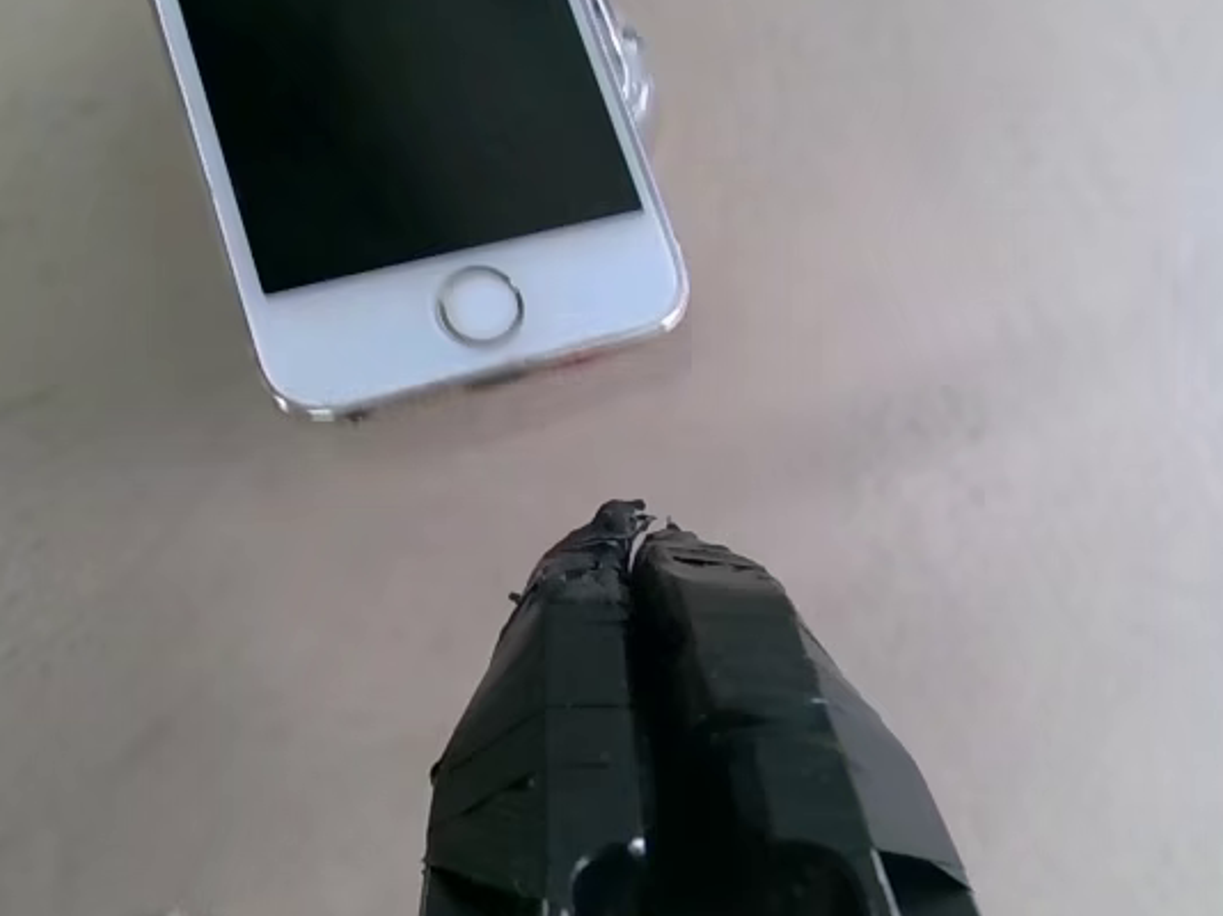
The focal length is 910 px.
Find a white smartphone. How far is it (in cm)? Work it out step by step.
Pixel: (436, 248)
Edge pixels: (211, 194), (609, 77)
Size in pixels = √((609 − 211)² + (194 − 77)²) = 415 px
True size ≈ 5.5 cm
Distance from the camera = focal length × true size ÷ size in pixels = 910 × 5.5 ÷ 415 = 12.1 cm
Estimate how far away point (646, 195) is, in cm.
12.1
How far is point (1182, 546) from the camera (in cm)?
14.4
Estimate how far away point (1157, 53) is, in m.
0.16
